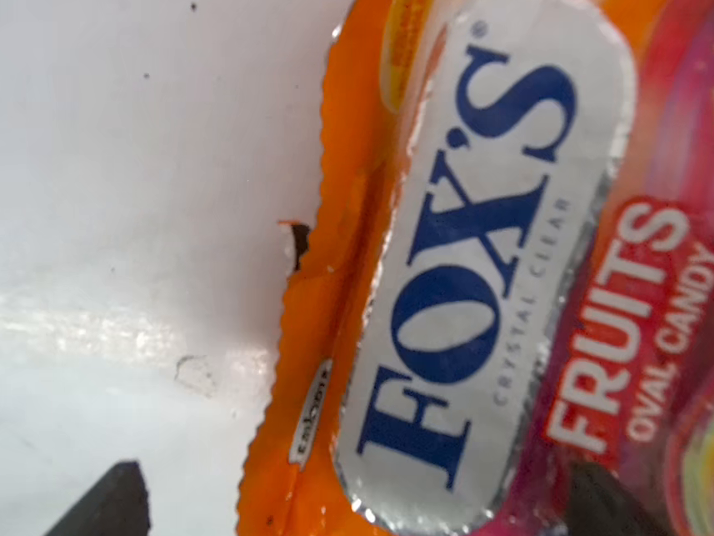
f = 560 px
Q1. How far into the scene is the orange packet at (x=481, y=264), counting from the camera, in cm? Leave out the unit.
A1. 9.4

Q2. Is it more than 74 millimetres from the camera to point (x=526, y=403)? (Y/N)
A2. Y

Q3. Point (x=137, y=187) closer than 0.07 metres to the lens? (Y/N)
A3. N

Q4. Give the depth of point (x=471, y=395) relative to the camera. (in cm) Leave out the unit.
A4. 9.8

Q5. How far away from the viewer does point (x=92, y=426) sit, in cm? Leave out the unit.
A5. 13.7

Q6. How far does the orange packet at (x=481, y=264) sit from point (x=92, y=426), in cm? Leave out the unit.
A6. 9.9

